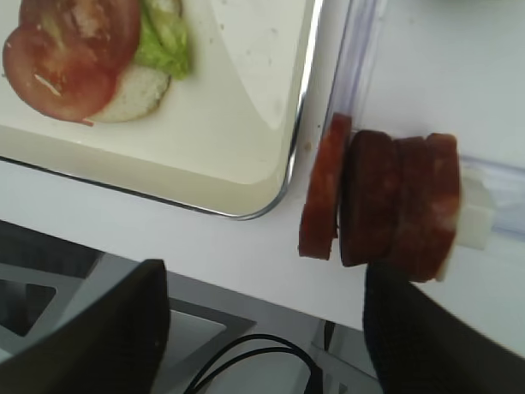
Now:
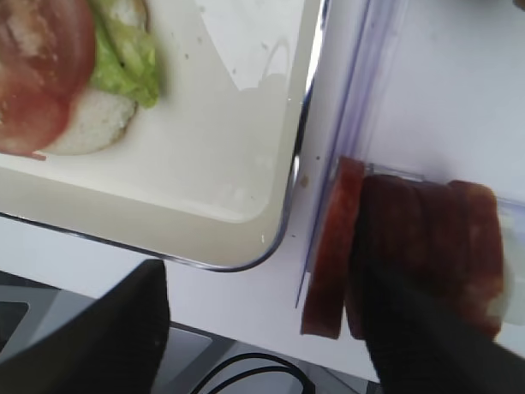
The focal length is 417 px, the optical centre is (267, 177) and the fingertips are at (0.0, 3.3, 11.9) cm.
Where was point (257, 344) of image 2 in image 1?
[265, 298]
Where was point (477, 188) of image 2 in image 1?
[443, 135]
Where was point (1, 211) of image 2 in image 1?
[54, 170]
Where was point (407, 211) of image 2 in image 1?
[383, 150]
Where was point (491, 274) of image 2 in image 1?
[449, 194]
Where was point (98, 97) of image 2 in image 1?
[139, 71]
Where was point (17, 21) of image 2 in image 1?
[80, 10]
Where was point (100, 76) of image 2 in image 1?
[143, 51]
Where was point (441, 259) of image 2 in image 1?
[410, 186]
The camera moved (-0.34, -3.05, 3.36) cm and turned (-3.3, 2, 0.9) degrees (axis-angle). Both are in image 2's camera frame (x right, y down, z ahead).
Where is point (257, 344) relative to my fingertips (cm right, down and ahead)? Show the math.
In image 1: (265, 298)
Lens distortion: small
With the camera's turn undone = (265, 298) rotated by (3.3, -2, -0.9) degrees = (252, 273)
Disparity in y = 273 - 344 = -71 px
Pixels from centre = 273 - 177 = 96 px
Depth = (focal length * move down - pixels from centre * move ahead) / disparity = (417 * (-3.05) - 96 * 3.36) / (-71) = (-1271.85 - 322.56) / (-71) = -1594.41 / (-71) = 22.5 cm
Right of the camera = (x - centre x) * depth / focal length = (257 - 267) * 22.5 / 417 = -0.5 cm
Down from the camera = (y - centre y) * depth / focal length = (344 - 177) * 22.5 / 417 = 9.0 cm
Offset = (right, down, depth) - fingertips = (-0.5, 9.0, 22.5) - (0.0, 3.3, 11.9) = (-0.5, 5.7, 10.6) cm
Between the fingers? no
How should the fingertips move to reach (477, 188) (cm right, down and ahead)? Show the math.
In image 1: (443, 135)
Lens distortion: small
With the camera's turn undone = (443, 135) rotated by (3.3, -2, -0.9) degrees = (426, 109)
Disparity in y = 109 - 188 = -79 px
Pixels from centre = 109 - 177 = -68 px
Depth = (focal length * move down - pixels from centre * move ahead) / disparity = (417 * (-3.05) - (-68) * 3.36) / (-79) = (-1271.85 - (-228.48)) / (-79) = -1043.37 / (-79) = 13.2 cm
Right of the camera = (x - centre x) * depth / focal length = (477 - 267) * 13.2 / 417 = 6.6 cm
Down from the camera = (y - centre y) * depth / focal length = (188 - 177) * 13.2 / 417 = 0.3 cm
Offset = (right, down, depth) - fingertips = (6.6, 0.3, 13.2) - (0.0, 3.3, 11.9) = (6.6, -3.0, 1.3) cm
Between the fingers? no
